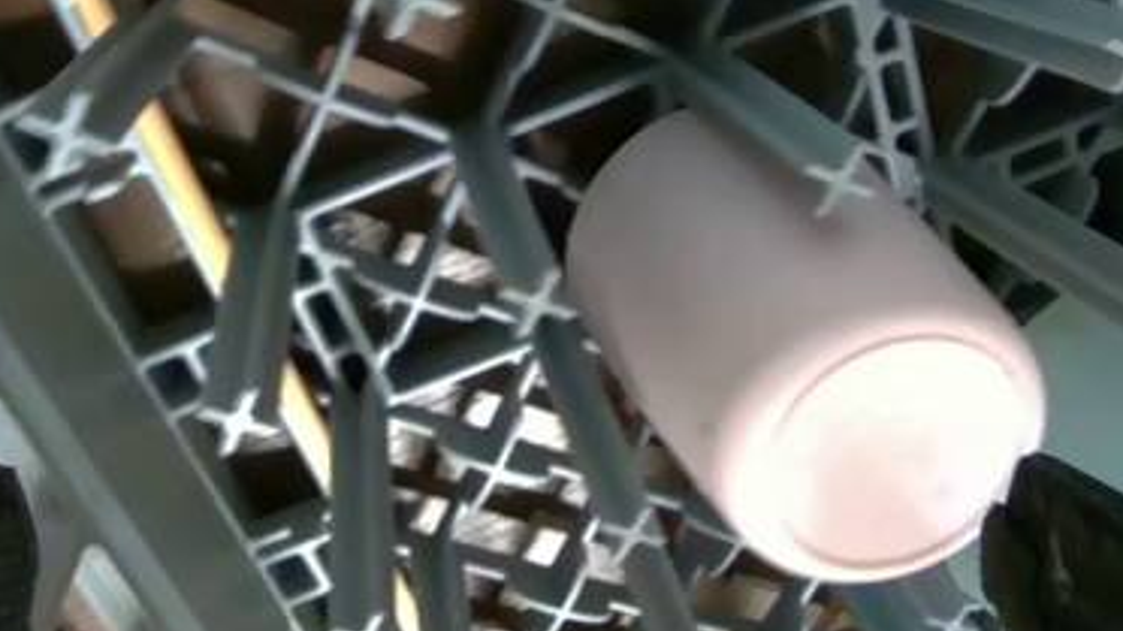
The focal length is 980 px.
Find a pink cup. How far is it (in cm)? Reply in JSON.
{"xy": [816, 348], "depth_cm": 15.2}
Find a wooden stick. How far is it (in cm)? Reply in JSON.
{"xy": [179, 176], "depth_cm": 21.8}
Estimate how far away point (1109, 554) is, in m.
0.074
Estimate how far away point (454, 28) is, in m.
0.235
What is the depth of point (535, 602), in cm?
26.9
